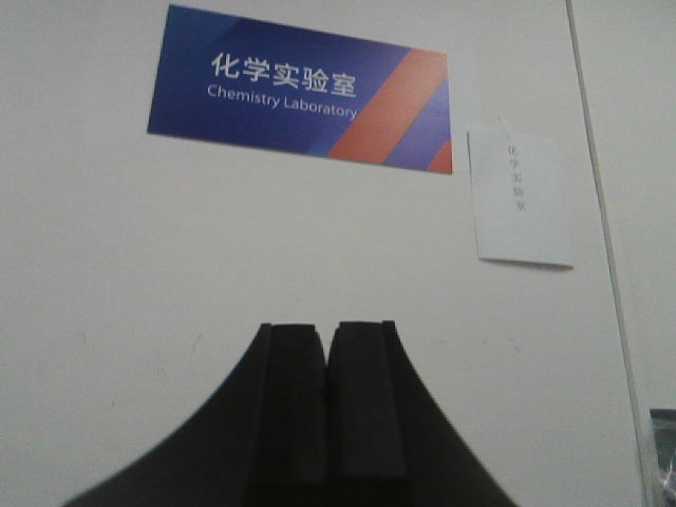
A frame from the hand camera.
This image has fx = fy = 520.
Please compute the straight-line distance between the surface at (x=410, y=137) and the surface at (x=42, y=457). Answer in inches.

Approx. 33.7 in

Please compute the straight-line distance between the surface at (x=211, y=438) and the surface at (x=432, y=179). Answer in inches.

Approx. 41.1 in

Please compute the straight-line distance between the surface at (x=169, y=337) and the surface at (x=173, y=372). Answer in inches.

Approx. 2.2 in

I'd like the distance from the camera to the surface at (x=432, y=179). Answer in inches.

Approx. 42.6 in

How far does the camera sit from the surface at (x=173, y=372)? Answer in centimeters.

Approx. 83.1 cm

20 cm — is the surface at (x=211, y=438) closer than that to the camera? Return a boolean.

True

